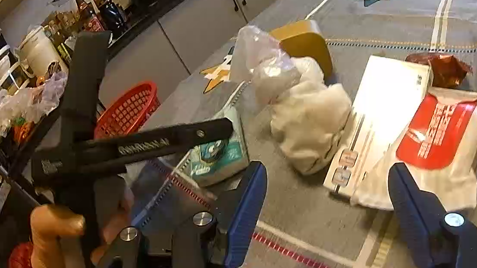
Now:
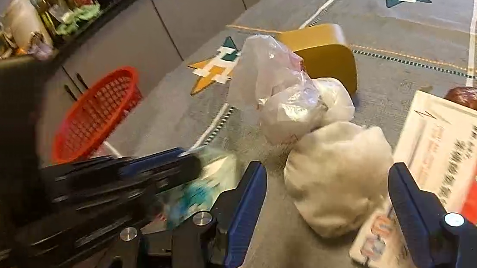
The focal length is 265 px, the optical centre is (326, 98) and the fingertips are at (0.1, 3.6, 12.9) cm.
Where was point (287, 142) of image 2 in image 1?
[272, 102]
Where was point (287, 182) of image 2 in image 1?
[272, 128]
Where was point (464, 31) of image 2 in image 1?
[431, 16]
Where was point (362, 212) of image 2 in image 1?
[329, 146]
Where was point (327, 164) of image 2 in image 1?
[298, 108]
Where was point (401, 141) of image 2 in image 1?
[358, 93]
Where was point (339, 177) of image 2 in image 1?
[307, 116]
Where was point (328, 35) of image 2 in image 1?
[305, 27]
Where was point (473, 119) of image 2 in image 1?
[419, 71]
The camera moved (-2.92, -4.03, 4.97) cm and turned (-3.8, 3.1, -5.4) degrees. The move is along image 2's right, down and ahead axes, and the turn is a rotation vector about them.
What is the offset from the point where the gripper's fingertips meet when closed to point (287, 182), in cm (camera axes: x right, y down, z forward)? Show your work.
Match in image 1: (272, 128)
Lens distortion: small
Corrected for the turn = (272, 128) rotated by (3.8, -3.1, 5.4) degrees = (255, 105)
Disparity in y = 105 - 182 = -77 px
Pixels from centre = 105 - 98 = 7 px
Depth = (focal length · move down - pixels from centre · move ahead) / disparity = (265 · (-4.03) - 7 · 4.97) / (-77) = (-1067.95 - 34.79) / (-77) = -1102.74 / (-77) = 14.3 cm
Right of the camera ≈ -2.2 cm
Down from the camera ≈ 4.7 cm
Offset = (right, down, depth) - fingertips = (-2.2, 4.7, 14.3) - (0.1, 3.6, 12.9) = (-2.3, 1.1, 1.4) cm
Would the fingertips close on that exact spot? maybe
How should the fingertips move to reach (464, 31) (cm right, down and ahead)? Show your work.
Match in image 1: (431, 16)
Lens distortion: too large to triangulate
Estimated depth ≈ 27.8 cm
Right of the camera ≈ 16.5 cm
Down from the camera ≈ -7.9 cm
Offset = (right, down, depth) - fingertips = (16.5, -7.9, 27.8) - (0.1, 3.6, 12.9) = (16.4, -11.5, 14.9) cm
Would the fingertips close on that exact spot? no
